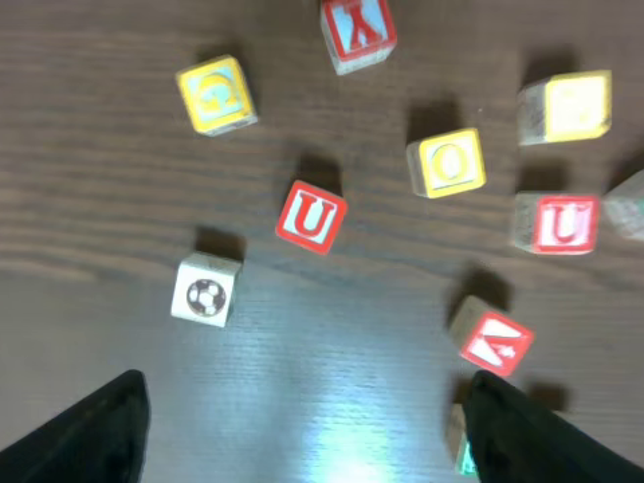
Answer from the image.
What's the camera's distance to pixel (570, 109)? 22.0 cm.
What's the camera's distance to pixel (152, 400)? 27.4 cm.
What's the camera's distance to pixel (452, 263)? 26.5 cm.
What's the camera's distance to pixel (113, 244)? 25.7 cm.
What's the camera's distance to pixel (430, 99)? 24.9 cm.
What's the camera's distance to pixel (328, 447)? 28.4 cm.
